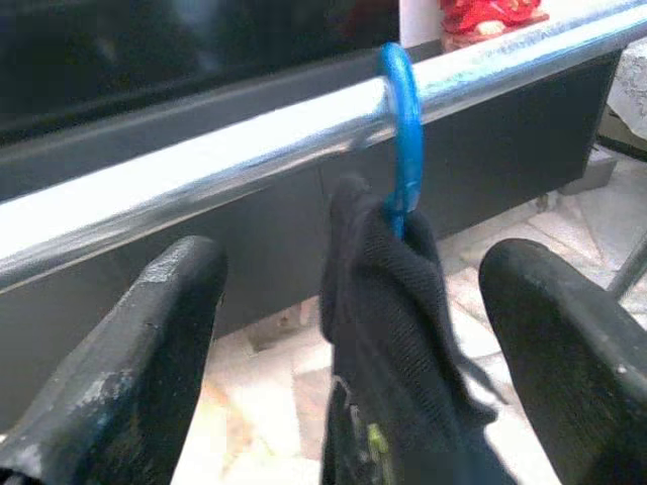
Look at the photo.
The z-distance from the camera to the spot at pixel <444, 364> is 9 centimeters.
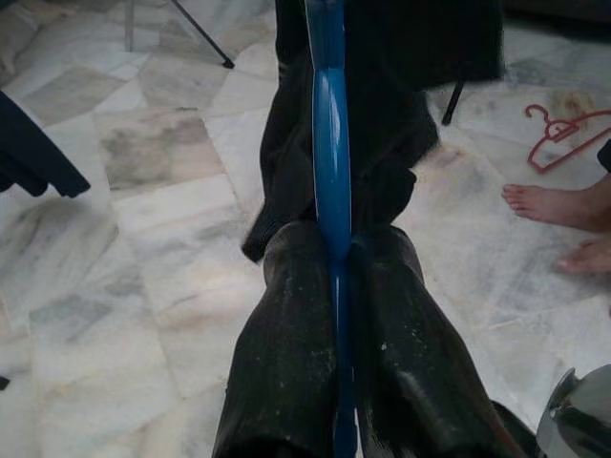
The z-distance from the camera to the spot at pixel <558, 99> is 104 centimeters.
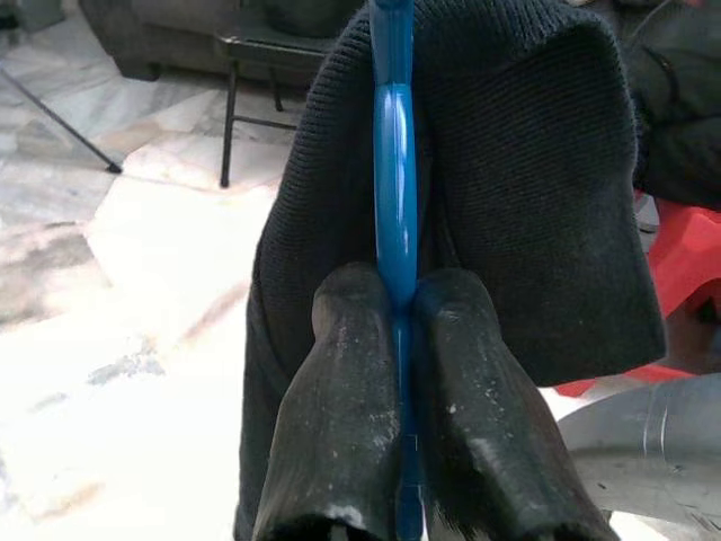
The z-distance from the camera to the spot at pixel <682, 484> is 30 centimeters.
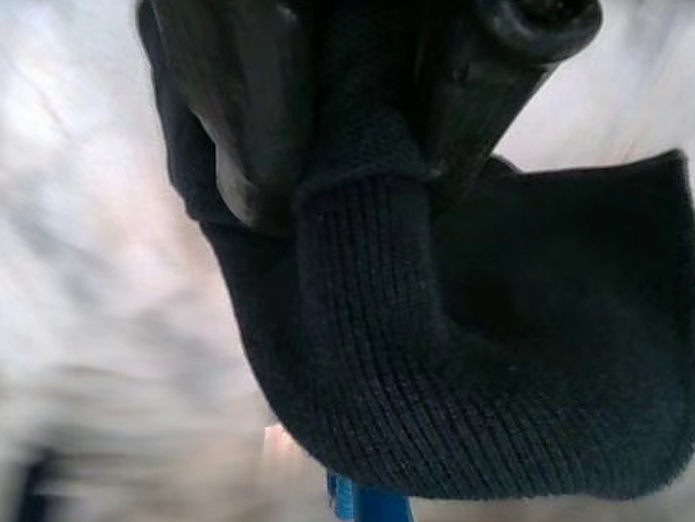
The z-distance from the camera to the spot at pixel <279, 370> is 7 centimeters.
